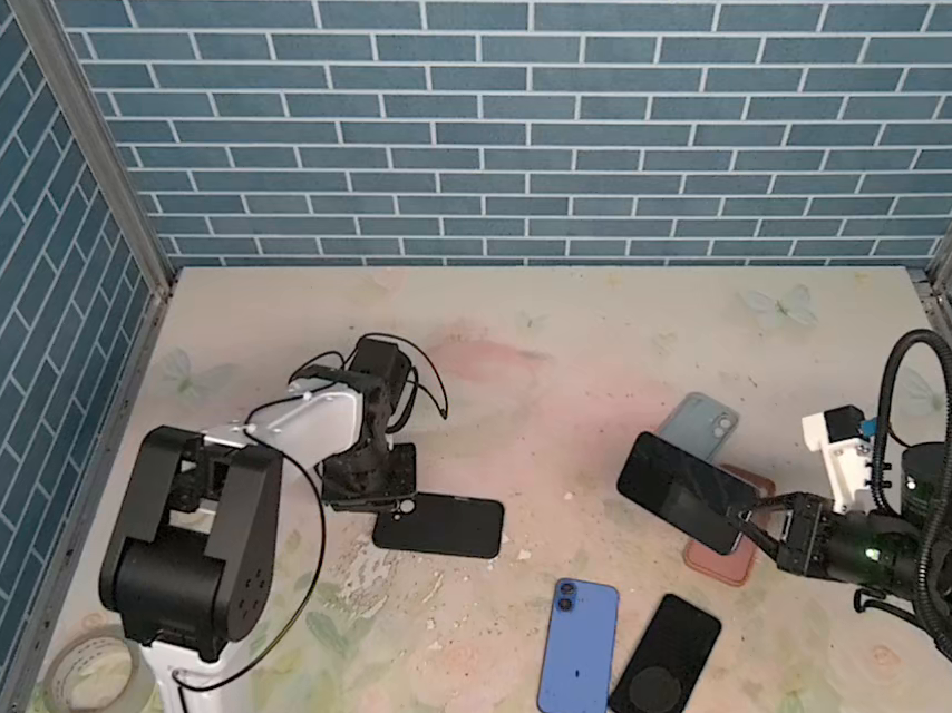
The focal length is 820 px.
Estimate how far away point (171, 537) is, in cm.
53.8
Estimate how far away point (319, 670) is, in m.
0.869
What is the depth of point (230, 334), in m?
1.162
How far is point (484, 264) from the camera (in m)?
1.260
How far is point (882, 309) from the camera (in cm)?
122.5
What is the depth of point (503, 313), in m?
1.195
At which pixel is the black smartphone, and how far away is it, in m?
(671, 654), 0.868 m
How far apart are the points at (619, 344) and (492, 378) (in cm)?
19.0
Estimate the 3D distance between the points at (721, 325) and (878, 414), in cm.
53.0
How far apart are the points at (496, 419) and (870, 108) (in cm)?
62.8
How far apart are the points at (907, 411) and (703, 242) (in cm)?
37.1
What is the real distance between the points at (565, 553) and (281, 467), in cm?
48.1
